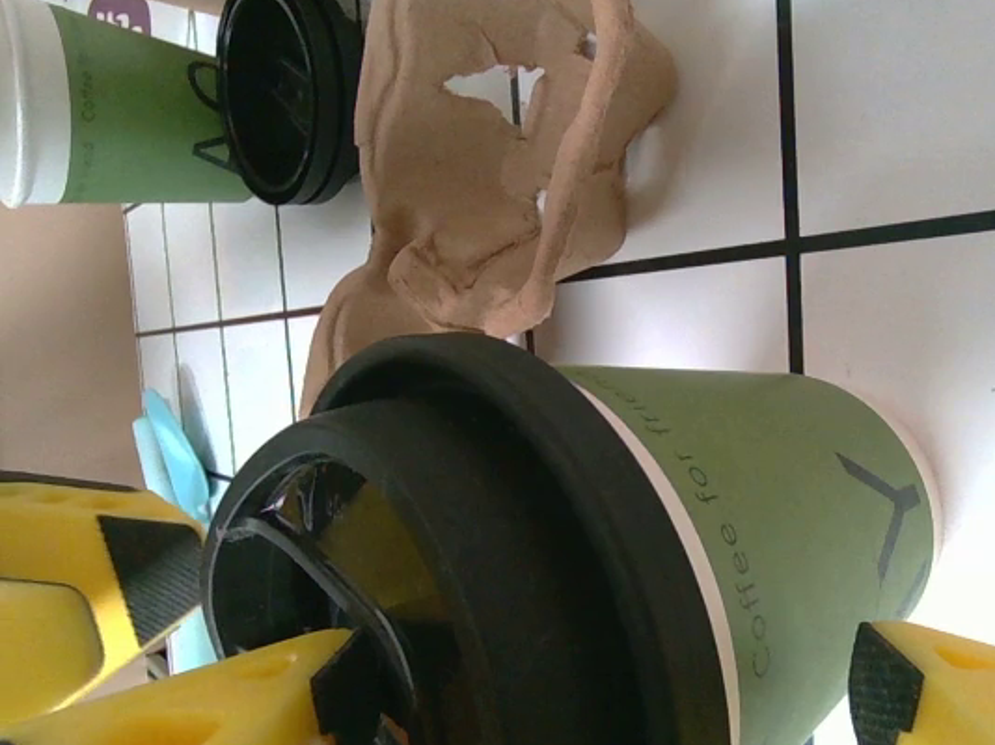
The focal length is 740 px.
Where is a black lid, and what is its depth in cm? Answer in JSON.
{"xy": [531, 582], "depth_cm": 7.4}
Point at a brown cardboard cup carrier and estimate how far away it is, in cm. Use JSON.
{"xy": [466, 256], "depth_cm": 22.4}
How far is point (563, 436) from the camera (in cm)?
8.0
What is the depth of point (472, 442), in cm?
8.3
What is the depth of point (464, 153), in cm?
23.5
